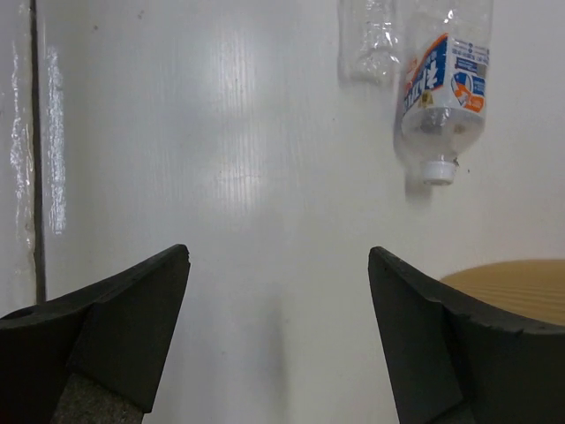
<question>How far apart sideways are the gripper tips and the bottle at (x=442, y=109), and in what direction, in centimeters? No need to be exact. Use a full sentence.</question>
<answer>In the left-right direction, the bottle at (x=442, y=109) is displaced from the claw by 14 cm to the right.</answer>
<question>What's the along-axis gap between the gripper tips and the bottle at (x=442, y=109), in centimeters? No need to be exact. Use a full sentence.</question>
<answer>Looking down the gripper's axis, the fingertips are behind the bottle at (x=442, y=109) by 18 cm.</answer>
